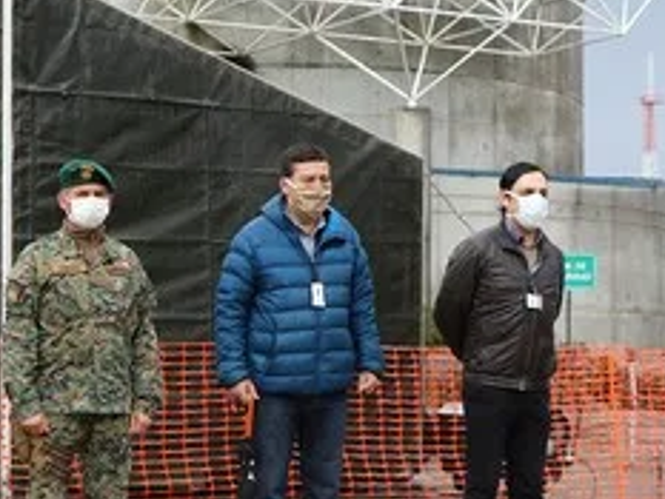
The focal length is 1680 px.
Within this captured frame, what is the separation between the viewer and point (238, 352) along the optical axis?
23.4ft

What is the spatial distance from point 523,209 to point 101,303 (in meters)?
2.06

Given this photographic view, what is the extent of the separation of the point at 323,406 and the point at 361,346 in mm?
311

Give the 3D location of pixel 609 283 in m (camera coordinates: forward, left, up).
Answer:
(36.59, -5.83, -0.73)

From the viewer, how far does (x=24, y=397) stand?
6573 mm

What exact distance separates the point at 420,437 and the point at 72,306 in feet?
19.4

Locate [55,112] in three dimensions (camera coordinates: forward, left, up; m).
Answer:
(11.93, 1.98, 0.99)

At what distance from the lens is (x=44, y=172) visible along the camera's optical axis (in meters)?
11.9

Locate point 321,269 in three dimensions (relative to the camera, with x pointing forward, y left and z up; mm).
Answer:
(7277, 51, -86)

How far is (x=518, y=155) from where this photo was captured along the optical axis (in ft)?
133

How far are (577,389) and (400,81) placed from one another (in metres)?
24.0

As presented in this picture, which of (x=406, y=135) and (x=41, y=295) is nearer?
(x=41, y=295)

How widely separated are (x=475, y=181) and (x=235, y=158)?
22549mm

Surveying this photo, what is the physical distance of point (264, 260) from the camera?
7221 millimetres

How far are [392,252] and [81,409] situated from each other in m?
6.98

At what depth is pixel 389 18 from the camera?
122ft

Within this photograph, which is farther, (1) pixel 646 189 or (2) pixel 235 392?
(1) pixel 646 189

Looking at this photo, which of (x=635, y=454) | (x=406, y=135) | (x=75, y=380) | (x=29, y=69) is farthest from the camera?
(x=406, y=135)

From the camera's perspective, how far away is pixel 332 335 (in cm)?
725

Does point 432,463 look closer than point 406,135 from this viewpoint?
Yes

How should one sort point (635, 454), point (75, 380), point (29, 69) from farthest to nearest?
point (635, 454), point (29, 69), point (75, 380)

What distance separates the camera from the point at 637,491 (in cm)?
1434

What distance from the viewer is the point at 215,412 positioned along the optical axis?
1210 centimetres
